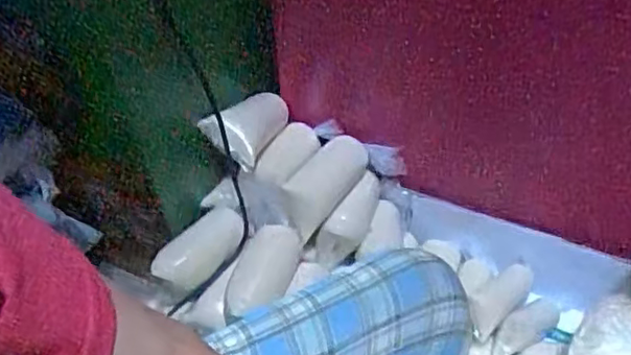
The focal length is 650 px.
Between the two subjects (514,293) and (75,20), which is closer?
(75,20)

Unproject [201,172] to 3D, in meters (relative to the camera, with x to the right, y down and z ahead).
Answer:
(-0.151, -0.006, 0.852)

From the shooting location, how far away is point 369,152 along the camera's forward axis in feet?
2.838

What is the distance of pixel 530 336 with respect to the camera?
0.864 m

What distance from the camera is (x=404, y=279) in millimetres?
519

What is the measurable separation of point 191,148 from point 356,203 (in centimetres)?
22.7

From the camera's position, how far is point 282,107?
34.68 inches

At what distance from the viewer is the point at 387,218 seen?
94.2 centimetres

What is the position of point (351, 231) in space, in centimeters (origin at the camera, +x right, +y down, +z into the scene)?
(4.7, 7.0, 84.6)

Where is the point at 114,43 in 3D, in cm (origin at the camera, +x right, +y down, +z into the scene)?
(-23.1, -15.4, 74.0)

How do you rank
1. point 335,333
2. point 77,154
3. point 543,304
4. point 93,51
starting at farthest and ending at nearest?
point 543,304 > point 77,154 > point 93,51 > point 335,333

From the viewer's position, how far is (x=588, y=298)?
35.50 inches

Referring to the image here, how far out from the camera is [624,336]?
66.6 cm

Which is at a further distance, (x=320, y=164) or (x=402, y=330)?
(x=320, y=164)

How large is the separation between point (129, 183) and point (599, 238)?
2.047ft

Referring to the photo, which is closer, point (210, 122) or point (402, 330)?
point (402, 330)

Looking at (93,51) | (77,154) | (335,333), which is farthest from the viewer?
(77,154)

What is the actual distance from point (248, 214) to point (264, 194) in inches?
1.34

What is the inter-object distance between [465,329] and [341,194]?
14.03 inches

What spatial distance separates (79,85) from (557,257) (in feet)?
2.176

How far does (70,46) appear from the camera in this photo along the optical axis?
29.08 inches

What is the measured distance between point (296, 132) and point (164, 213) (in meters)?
0.207

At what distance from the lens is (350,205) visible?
852 mm
